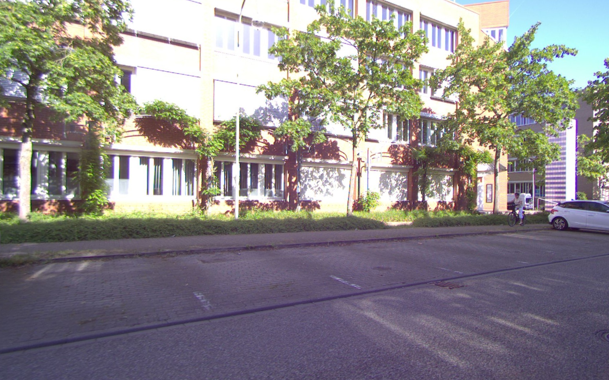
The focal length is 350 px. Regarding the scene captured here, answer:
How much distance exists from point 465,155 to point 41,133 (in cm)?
2447

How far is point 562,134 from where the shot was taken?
1216 inches

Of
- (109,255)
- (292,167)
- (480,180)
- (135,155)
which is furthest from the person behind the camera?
(480,180)

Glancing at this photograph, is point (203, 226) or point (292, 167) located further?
point (292, 167)

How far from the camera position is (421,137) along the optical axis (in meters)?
24.8

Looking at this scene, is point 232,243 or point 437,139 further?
point 437,139

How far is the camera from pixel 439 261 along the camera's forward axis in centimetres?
805

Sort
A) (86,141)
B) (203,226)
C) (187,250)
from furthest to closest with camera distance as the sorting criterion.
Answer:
(86,141) > (203,226) > (187,250)

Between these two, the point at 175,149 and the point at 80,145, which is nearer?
the point at 80,145

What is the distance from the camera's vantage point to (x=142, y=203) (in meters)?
15.6

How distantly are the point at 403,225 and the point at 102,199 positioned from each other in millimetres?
12705

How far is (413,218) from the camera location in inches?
701

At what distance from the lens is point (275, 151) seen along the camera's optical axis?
61.6 feet

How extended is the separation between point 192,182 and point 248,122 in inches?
153

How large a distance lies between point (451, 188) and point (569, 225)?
8.99 metres

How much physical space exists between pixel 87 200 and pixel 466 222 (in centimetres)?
1755

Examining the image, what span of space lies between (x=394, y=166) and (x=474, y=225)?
7.44 m

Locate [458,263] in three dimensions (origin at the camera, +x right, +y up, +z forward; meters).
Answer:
(3.49, -1.61, 7.99)

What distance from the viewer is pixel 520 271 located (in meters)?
7.23

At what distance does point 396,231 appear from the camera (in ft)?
42.3

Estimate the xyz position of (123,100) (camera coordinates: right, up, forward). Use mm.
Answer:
(-5639, 2683, 11113)

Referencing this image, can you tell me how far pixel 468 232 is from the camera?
13857 millimetres

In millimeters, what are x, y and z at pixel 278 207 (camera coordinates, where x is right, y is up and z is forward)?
(-1404, -915, 18877)
